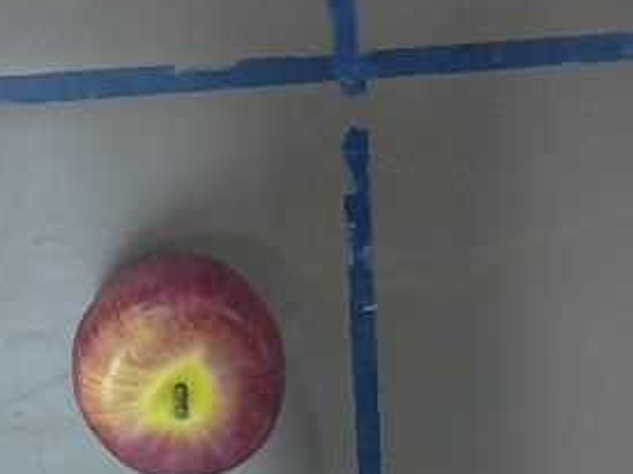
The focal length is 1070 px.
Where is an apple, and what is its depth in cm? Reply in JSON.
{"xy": [180, 353], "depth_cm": 35.0}
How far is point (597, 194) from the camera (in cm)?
40.7
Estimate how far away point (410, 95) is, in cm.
39.2
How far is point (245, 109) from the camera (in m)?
0.39
